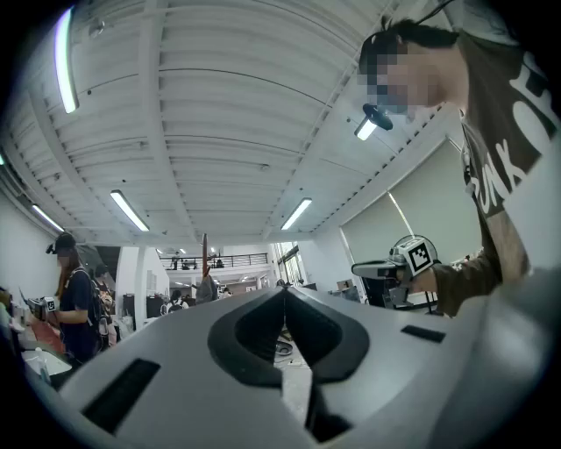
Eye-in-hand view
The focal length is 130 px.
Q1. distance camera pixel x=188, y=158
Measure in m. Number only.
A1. 1.43

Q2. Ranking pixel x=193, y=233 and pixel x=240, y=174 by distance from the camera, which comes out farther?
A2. pixel x=193, y=233

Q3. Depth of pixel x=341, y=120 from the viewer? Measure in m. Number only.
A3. 1.40

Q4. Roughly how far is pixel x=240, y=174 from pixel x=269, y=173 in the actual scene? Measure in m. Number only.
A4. 0.46

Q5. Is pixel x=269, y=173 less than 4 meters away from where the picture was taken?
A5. Yep

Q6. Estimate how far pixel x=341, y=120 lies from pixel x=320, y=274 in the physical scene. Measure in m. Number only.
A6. 4.53

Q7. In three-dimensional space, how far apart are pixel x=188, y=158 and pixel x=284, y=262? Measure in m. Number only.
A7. 4.62

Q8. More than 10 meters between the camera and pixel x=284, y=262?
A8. Nope

